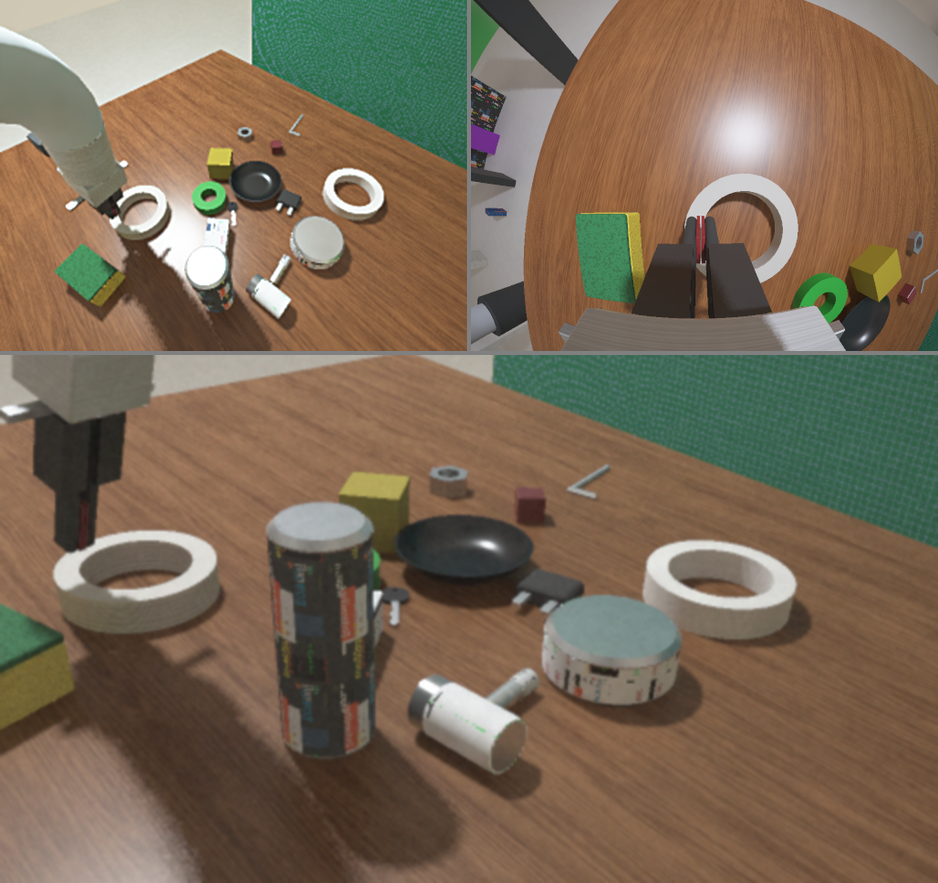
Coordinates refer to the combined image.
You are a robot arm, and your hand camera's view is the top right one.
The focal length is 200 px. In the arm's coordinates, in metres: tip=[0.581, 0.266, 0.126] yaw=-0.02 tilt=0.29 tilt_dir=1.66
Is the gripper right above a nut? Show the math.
Nut: at (911, 242)
Where the gripper would land: (701, 223)
Error right in the picture ≈ 0.314 m
Error up in the picture ≈ -0.061 m
Picture right, in the arm's axes = (cos(yaw), sin(yaw)) = (cos(-0.02), sin(-0.02)) = (1.000, -0.020)
Picture up, in the arm's axes = (-sin(yaw), cos(yaw)) = (0.020, 1.000)
Move = error right × picture right + error up × picture up = 0.314 × (1.000, -0.020) + (-0.061) × (0.020, 1.000) = (0.313, -0.067) m
Target = tip + move = (0.581, 0.266) + (0.313, -0.067) = (0.894, 0.199) m
Distance to move = √(0.313² + (-0.067)²) = 0.320 m
Lined up (within 0.02 m)? 0.320 ≥ 0.02, so no
